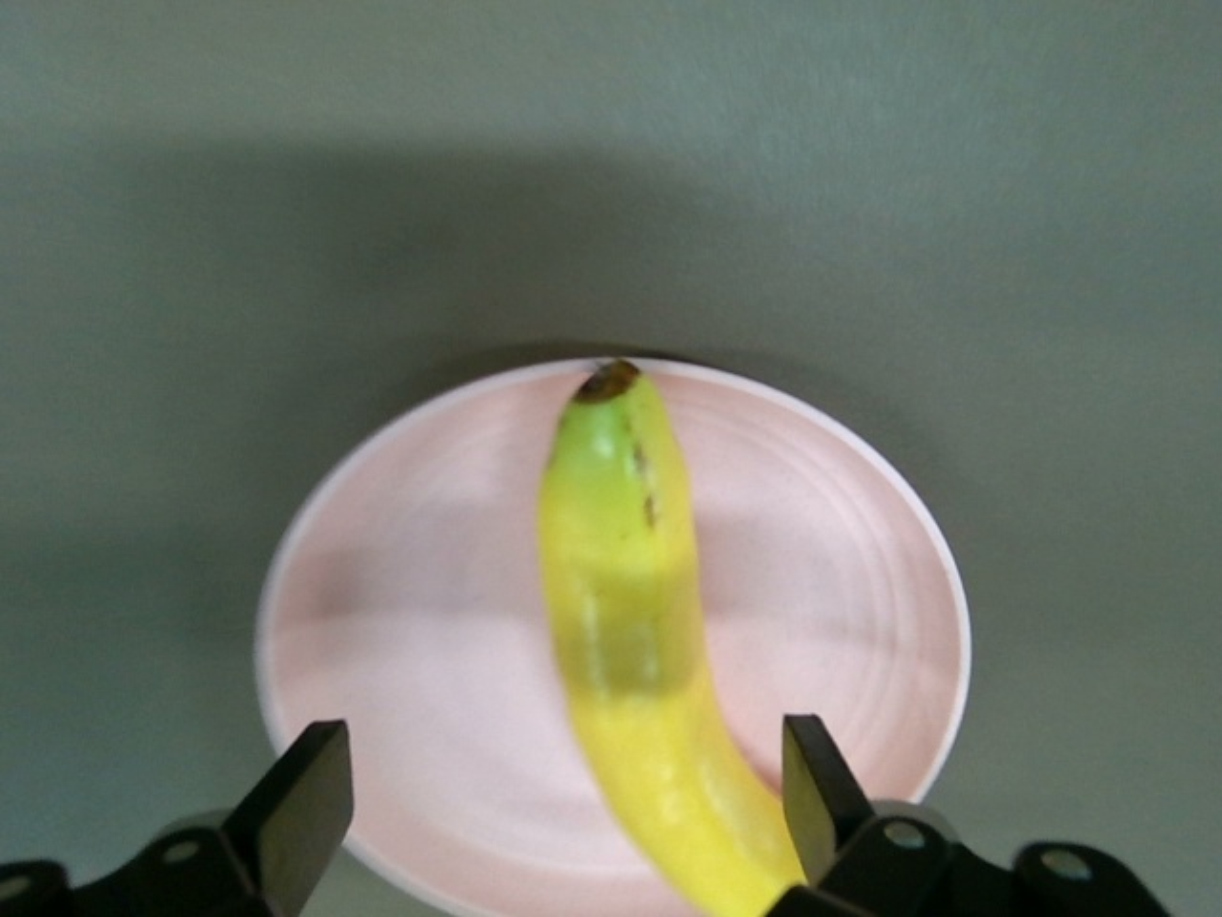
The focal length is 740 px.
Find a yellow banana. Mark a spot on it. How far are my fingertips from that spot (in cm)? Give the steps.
Where the fingertips would meet: pixel (567, 730), depth ~ 16.4 cm
Yellow banana: pixel (631, 612), depth ~ 17.9 cm
Ahead = object depth - fingertip depth = 17.9 - 16.4 = 1.5 cm
Right of the fingertips ~ 1.5 cm
Down from the fingertips ~ -2.3 cm
Straight-line distance = sqrt(ahead**2 + right**2 + down**2) = sqrt(1.5**2 + 1.5**2 + (-2.3)**2) = 3.1 cm
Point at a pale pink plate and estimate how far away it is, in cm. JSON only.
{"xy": [384, 575], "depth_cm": 21.3}
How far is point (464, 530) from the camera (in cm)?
21.0
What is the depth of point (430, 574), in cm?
21.5
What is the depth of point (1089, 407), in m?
0.207
